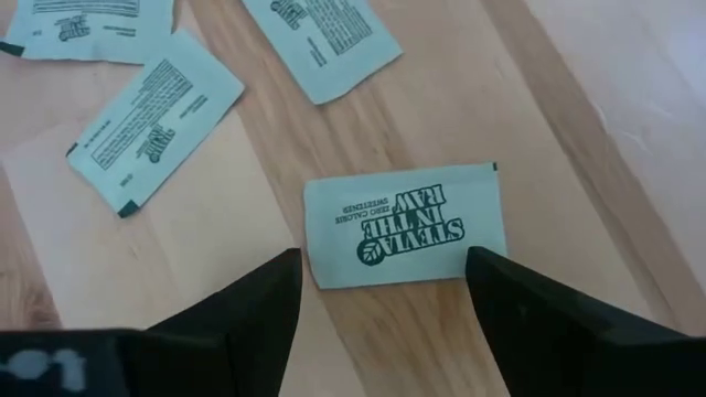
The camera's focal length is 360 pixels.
What's the distance between the surface at x=341, y=250 and the surface at x=395, y=280? A rough figure will do.
2 centimetres
depth from camera for the surface at x=487, y=153
A rough figure will do.
12 centimetres
What distance is the surface at x=398, y=145 from the camera at? A rough figure will do.
12 centimetres
I'd like the distance from the camera to the surface at x=341, y=250. A rough figure will do.
12 centimetres
Farther one, the surface at x=532, y=353 or the surface at x=334, y=57?
the surface at x=334, y=57
